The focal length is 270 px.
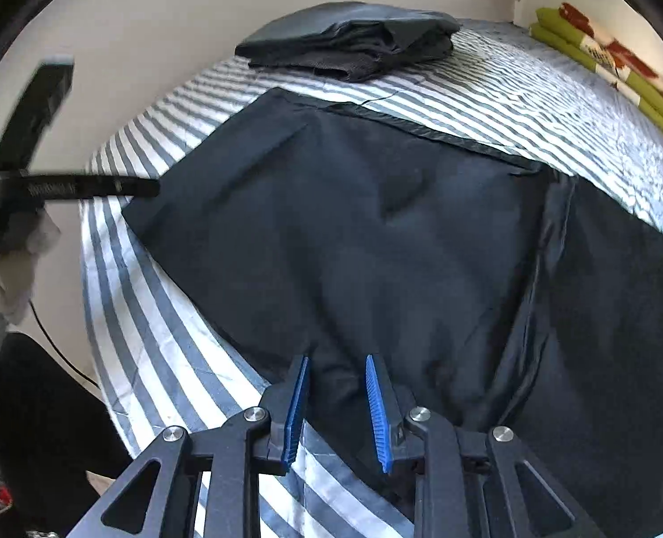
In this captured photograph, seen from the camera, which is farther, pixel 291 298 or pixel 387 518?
pixel 291 298

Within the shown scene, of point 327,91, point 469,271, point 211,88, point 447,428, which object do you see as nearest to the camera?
point 447,428

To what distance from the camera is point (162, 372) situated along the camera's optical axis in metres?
0.14

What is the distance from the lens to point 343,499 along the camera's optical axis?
3.70 inches

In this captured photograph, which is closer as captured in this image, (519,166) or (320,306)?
(320,306)

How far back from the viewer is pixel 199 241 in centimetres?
17.9

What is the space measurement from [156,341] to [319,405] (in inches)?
4.45

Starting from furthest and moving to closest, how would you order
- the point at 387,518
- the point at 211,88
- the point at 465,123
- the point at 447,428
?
the point at 211,88 > the point at 465,123 > the point at 387,518 > the point at 447,428

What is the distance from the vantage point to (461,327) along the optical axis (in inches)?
4.73

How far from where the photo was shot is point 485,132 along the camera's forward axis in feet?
0.69

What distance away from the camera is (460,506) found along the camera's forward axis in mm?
37

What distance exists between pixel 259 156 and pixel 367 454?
8.50 inches

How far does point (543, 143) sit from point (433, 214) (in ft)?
0.62

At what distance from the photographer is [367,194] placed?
0.17 m

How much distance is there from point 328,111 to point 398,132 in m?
0.07

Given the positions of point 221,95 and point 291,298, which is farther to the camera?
point 221,95

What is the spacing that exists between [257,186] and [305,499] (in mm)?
199

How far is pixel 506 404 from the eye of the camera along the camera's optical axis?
0.10 m

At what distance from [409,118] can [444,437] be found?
0.25 meters

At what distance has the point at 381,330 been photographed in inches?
5.13

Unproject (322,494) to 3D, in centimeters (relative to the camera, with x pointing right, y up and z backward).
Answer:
(-0.5, -10.4, -9.6)

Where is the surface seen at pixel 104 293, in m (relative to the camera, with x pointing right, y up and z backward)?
(-0.194, -0.015, -0.177)

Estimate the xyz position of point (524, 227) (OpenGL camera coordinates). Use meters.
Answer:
(0.119, 0.029, -0.141)
